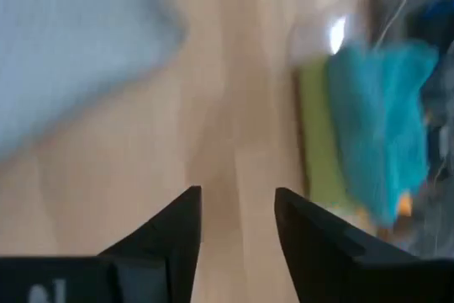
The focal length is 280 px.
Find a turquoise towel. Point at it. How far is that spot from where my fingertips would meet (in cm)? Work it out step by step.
Where the fingertips would meet: pixel (244, 198), depth ~ 10.9 cm
Turquoise towel: pixel (370, 147), depth ~ 22.3 cm
Ahead = object depth - fingertip depth = 22.3 - 10.9 = 11.4 cm
Right of the fingertips ~ 11.4 cm
Down from the fingertips ~ -2.2 cm
Straight-line distance = sqrt(ahead**2 + right**2 + down**2) = sqrt(11.4**2 + 11.4**2 + (-2.2)**2) = 16.3 cm
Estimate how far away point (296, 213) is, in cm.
8.2
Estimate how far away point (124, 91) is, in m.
0.18
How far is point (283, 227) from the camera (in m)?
0.09
